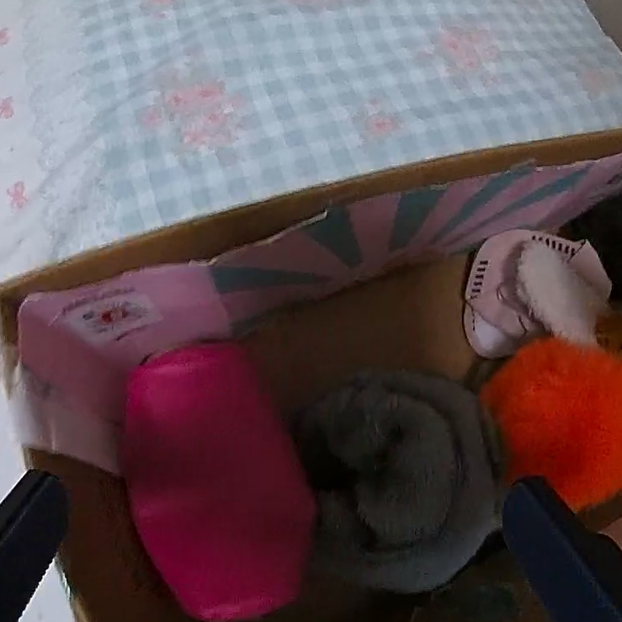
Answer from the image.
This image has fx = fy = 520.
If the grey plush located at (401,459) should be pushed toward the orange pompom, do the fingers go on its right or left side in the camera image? left
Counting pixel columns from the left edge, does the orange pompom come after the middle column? yes
